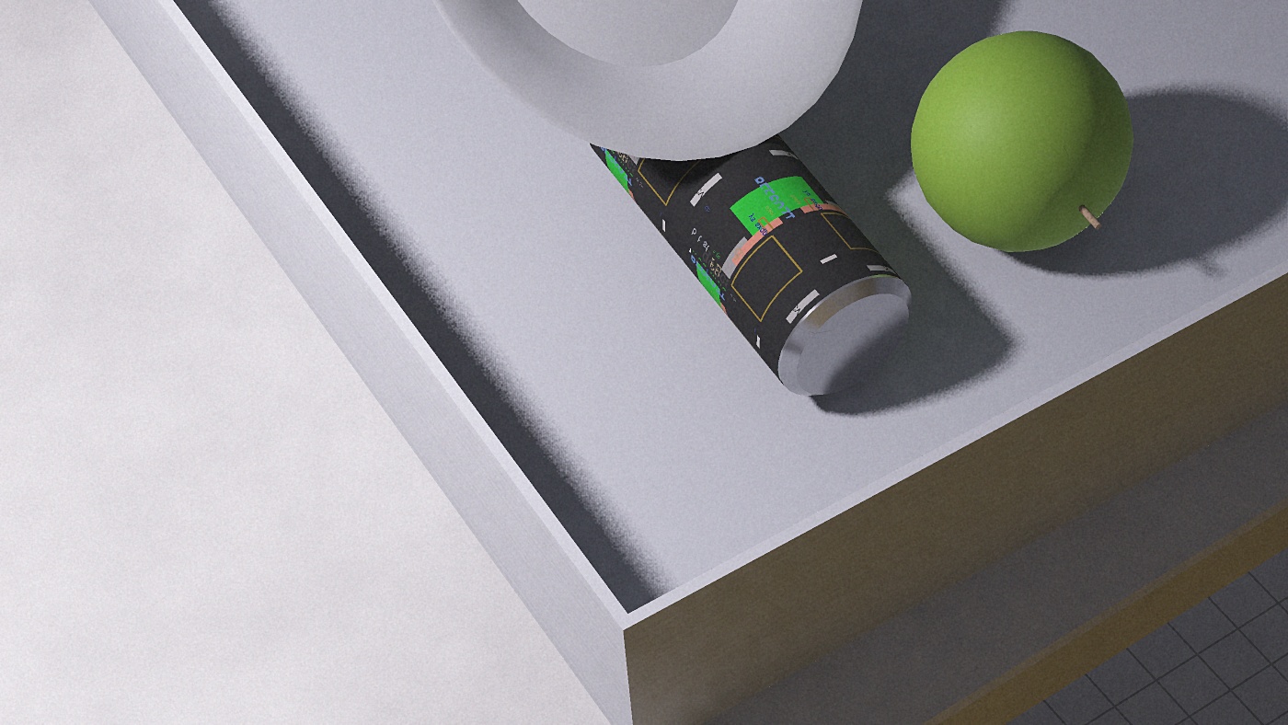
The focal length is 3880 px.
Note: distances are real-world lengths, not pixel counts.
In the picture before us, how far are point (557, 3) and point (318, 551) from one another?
20.2cm

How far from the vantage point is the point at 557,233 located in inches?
53.82

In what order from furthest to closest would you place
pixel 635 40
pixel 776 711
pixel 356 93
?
pixel 356 93 > pixel 635 40 > pixel 776 711

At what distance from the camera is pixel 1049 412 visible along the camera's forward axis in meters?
1.227

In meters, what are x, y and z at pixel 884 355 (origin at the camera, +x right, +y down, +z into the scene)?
(0.081, -0.002, 1.312)

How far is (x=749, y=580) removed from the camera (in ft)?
3.930

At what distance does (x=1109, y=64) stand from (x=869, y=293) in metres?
0.174

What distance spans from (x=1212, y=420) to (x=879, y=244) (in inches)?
5.49

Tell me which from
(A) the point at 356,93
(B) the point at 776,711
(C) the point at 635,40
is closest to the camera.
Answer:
(B) the point at 776,711

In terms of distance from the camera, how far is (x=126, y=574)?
1292 mm

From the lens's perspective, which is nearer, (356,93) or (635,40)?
(635,40)

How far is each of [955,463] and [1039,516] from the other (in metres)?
0.065

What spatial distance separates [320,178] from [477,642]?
8.17 inches

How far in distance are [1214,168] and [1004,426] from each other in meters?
0.196

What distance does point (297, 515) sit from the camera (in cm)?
130.2

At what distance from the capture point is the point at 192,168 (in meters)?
1.398

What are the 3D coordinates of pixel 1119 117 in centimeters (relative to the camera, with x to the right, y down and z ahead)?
(16.1, -8.3, 131.1)

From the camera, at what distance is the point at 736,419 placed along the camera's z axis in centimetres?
131.3

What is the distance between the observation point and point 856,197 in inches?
53.92

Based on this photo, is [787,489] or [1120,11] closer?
[787,489]

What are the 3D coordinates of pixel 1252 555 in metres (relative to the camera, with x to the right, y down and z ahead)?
(0.203, 0.064, 1.295)

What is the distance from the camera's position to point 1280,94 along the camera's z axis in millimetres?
1388
